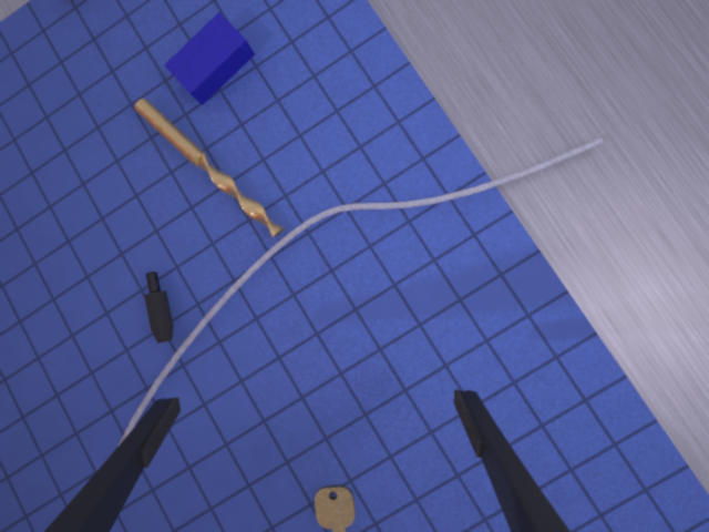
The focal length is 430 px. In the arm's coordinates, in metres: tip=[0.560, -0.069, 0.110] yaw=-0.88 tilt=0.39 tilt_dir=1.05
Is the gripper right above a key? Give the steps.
Key: at (335, 508)
Where the gripper would land: (338, 376)
Error right in the picture ≈ -0.002 m
Error up in the picture ≈ -0.061 m
Picture right, in the arm's axes = (cos(yaw), sin(yaw)) = (cos(-0.88), sin(-0.88)) = (0.637, -0.771)
Picture up, in the arm's axes = (-sin(yaw), cos(yaw)) = (0.771, 0.637)
Move = error right × picture right + error up × picture up = -0.002 × (0.637, -0.771) + (-0.061) × (0.771, 0.637) = (-0.048, -0.037) m
New position = tip + move = (0.560, -0.069) + (-0.048, -0.037) = (0.512, -0.106) m
Length of the move = √((-0.048)² + (-0.037)²) = 0.061 m
Lined up (within 0.02 m)? 0.061 ≥ 0.02, so no
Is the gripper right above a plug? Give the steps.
Plug: at (158, 309)
Where the gripper would land: (338, 376)
Error right in the picture ≈ -0.087 m
Error up in the picture ≈ 0.034 m
Picture right, in the arm's axes = (cos(yaw), sin(yaw)) = (cos(-0.88), sin(-0.88)) = (0.637, -0.771)
Picture up, in the arm's axes = (-sin(yaw), cos(yaw)) = (0.771, 0.637)
Move = error right × picture right + error up × picture up = -0.087 × (0.637, -0.771) + 0.034 × (0.771, 0.637) = (-0.029, 0.089) m
New position = tip + move = (0.560, -0.069) + (-0.029, 0.089) = (0.531, 0.020) m
Length of the move = √((-0.029)² + 0.089²) = 0.094 m
Lined up (within 0.02 m)? 0.094 ≥ 0.02, so no
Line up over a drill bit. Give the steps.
Drill bit: at (203, 163)
Where the gripper would land: (338, 376)
Error right in the picture ≈ -0.066 m
Error up in the picture ≈ 0.109 m
Picture right, in the arm's axes = (cos(yaw), sin(yaw)) = (cos(-0.88), sin(-0.88)) = (0.637, -0.771)
Picture up, in the arm's axes = (-sin(yaw), cos(yaw)) = (0.771, 0.637)
Move = error right × picture right + error up × picture up = -0.066 × (0.637, -0.771) + 0.109 × (0.771, 0.637) = (0.042, 0.120) m
New position = tip + move = (0.560, -0.069) + (0.042, 0.120) = (0.602, 0.051) m
Length of the move = √(0.042² + 0.120²) = 0.127 m
Lined up already (within 0.02 m)? 0.127 ≥ 0.02, so no
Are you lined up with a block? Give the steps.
Block: at (209, 59)
Where the gripper would land: (338, 376)
Error right in the picture ≈ -0.059 m
Error up in the picture ≈ 0.159 m
Picture right, in the arm's axes = (cos(yaw), sin(yaw)) = (cos(-0.88), sin(-0.88)) = (0.637, -0.771)
Picture up, in the arm's axes = (-sin(yaw), cos(yaw)) = (0.771, 0.637)
Move = error right × picture right + error up × picture up = -0.059 × (0.637, -0.771) + 0.159 × (0.771, 0.637) = (0.085, 0.147) m
New position = tip + move = (0.560, -0.069) + (0.085, 0.147) = (0.645, 0.078) m
Length of the move = √(0.085² + 0.147²) = 0.170 m
Lined up (within 0.02 m)? 0.170 ≥ 0.02, so no
